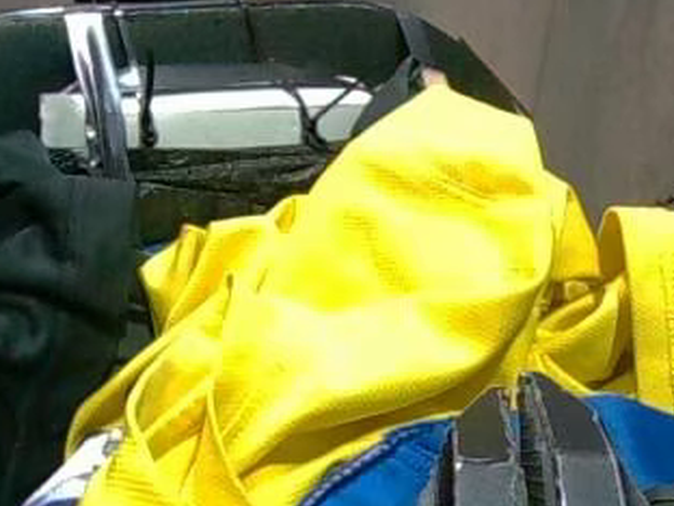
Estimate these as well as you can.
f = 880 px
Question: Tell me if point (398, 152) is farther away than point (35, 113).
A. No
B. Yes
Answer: A

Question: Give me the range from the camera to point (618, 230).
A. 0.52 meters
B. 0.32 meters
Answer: B

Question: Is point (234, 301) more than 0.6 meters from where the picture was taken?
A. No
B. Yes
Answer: A

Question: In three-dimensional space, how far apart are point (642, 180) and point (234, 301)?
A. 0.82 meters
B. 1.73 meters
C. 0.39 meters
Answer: A

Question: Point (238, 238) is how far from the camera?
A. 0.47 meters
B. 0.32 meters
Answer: B

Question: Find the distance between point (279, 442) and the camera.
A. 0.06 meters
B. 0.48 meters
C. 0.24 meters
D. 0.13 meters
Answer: C

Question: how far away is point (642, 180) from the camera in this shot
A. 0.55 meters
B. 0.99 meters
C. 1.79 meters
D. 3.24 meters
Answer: B

